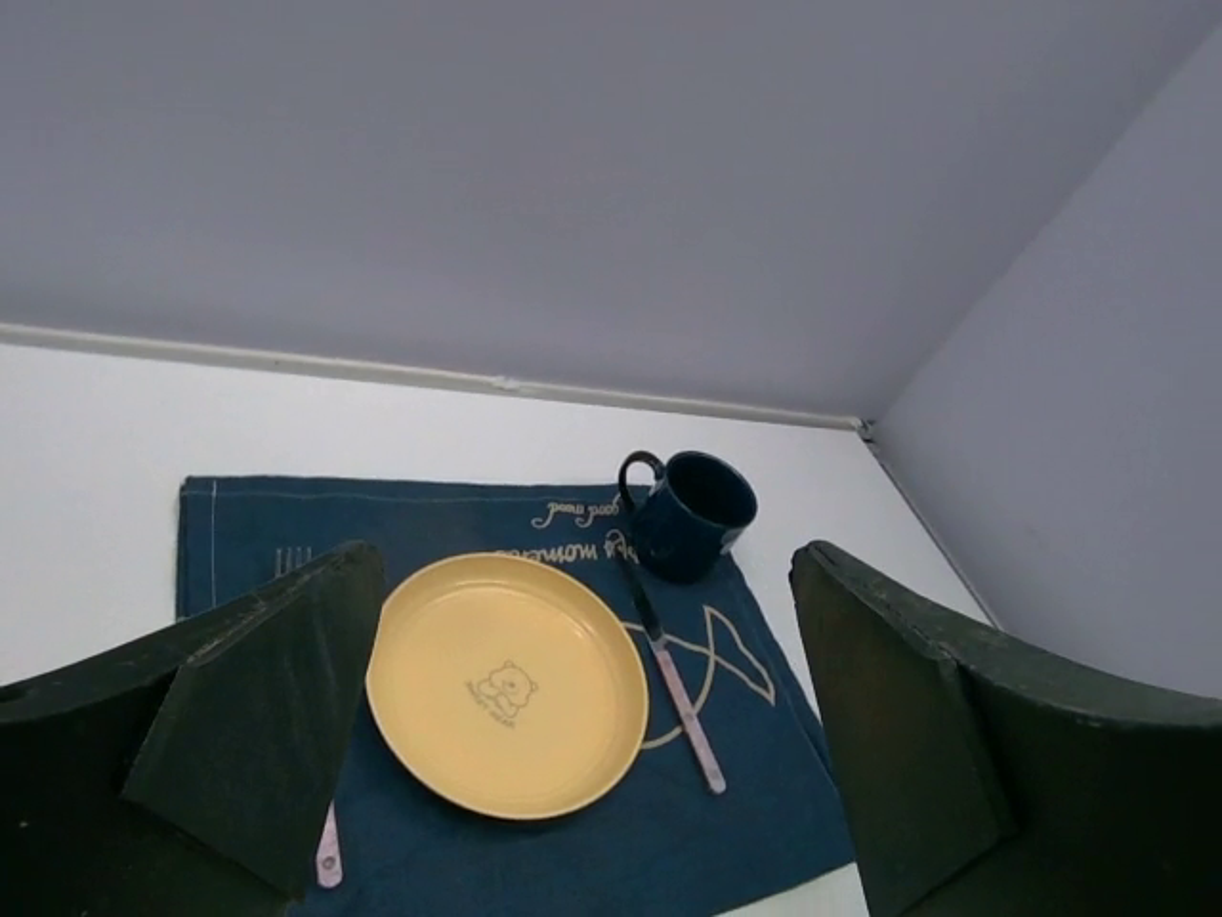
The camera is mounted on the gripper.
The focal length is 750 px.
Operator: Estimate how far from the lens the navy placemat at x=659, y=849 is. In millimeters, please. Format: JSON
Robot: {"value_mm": 486}
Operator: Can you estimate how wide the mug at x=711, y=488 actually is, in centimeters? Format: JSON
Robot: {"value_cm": 10.8}
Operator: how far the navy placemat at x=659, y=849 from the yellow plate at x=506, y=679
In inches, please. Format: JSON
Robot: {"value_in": 5.9}
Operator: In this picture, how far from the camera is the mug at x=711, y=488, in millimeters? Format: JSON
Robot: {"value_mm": 676}
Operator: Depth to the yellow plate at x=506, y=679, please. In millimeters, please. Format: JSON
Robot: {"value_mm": 522}
